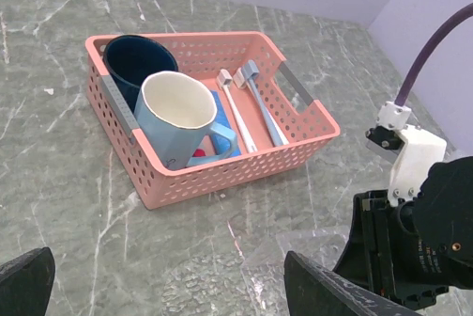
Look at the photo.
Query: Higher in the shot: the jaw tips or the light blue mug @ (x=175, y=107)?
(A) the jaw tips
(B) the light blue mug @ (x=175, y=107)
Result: B
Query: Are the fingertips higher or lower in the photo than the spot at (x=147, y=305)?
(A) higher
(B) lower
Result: A
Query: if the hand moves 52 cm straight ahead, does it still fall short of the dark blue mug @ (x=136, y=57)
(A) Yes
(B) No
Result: B
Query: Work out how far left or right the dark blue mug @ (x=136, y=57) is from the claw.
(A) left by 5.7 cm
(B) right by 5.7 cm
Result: A
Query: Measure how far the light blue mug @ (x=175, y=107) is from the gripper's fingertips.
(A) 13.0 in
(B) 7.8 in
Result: A
